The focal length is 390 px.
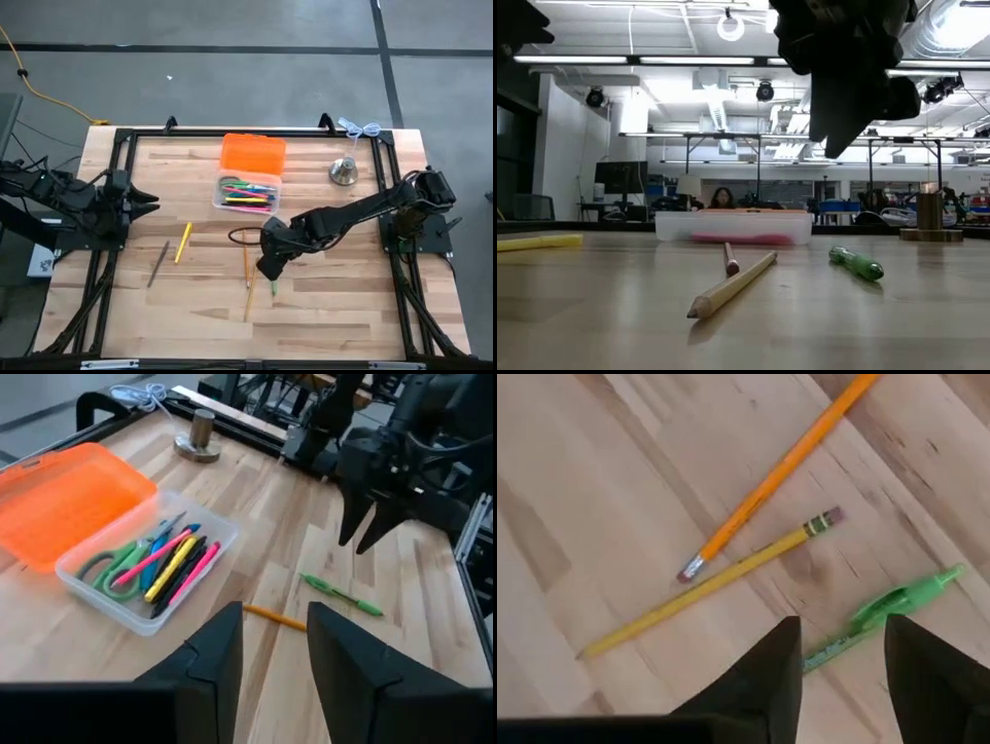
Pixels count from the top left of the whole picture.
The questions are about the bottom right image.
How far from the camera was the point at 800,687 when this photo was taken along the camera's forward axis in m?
0.095

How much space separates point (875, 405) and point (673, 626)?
163 mm

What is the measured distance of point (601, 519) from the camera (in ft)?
0.829

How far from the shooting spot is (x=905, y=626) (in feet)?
0.299

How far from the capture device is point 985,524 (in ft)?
0.542

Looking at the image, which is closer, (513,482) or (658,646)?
(658,646)

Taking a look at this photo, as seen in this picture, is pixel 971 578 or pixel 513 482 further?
pixel 513 482

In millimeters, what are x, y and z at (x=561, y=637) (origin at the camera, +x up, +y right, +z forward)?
(-51, -116, 272)

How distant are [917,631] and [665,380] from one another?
7.97 inches

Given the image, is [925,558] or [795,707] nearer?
[795,707]

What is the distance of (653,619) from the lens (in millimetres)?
239

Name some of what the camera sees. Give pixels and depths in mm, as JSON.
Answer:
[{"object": "green pen", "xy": [920, 593], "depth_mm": 173}]

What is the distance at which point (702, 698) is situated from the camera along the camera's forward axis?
6.4cm

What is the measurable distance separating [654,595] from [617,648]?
0.044 m

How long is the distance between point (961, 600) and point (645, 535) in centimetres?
17.7

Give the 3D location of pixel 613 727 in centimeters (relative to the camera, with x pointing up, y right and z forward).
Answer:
(-1.5, -1.1, 3.7)

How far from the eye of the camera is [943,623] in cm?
17.5

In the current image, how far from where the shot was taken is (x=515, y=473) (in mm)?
277
